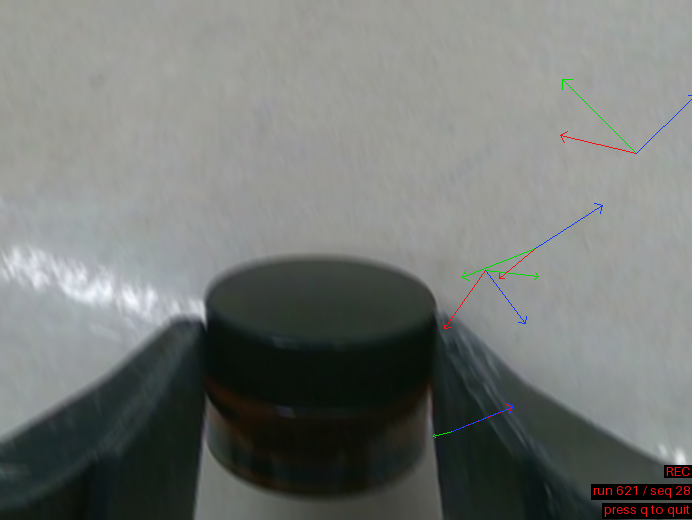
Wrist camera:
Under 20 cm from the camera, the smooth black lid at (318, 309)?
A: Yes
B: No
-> A
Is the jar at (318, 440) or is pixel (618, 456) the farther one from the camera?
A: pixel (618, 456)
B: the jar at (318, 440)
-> B
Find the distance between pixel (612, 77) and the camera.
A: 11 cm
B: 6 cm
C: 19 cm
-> C
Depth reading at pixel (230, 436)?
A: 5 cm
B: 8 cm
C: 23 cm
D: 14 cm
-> D
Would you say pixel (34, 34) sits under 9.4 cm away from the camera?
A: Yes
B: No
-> B
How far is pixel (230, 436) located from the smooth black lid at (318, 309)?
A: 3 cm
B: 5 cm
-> A
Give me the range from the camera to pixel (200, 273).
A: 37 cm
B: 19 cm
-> B
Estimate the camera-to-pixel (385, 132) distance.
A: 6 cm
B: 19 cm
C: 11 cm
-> B
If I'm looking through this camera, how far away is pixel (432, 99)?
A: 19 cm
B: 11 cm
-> A
